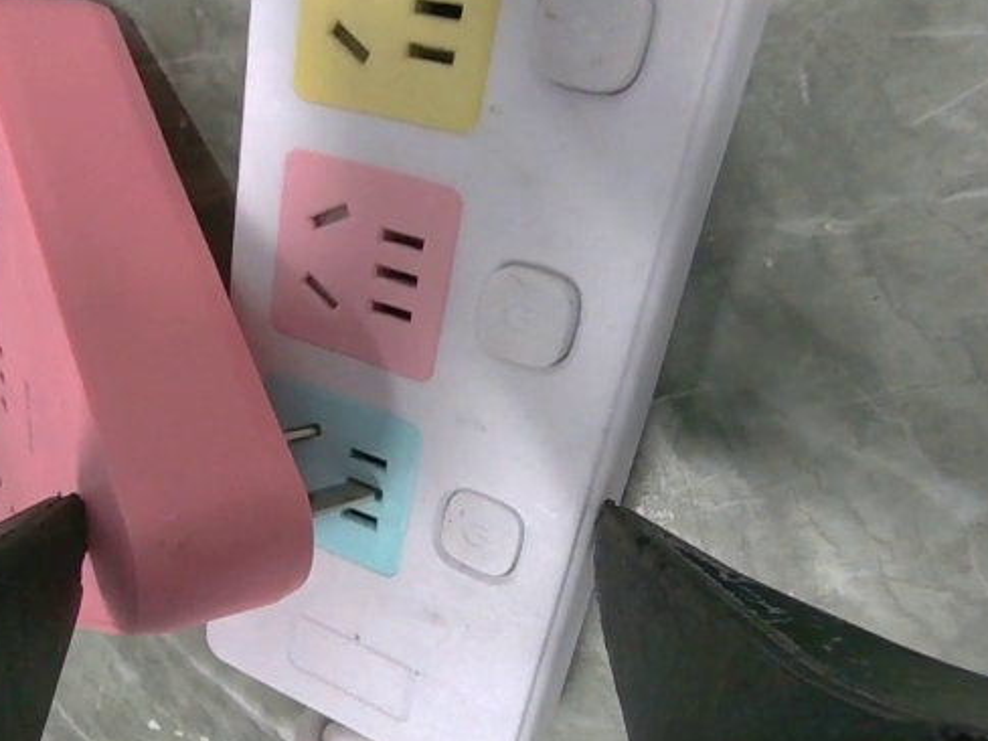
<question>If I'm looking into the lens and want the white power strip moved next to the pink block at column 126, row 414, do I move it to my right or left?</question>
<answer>right</answer>
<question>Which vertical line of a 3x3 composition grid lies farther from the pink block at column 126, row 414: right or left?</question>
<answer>right</answer>
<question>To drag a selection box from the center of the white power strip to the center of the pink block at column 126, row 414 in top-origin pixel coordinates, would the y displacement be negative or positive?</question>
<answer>positive</answer>
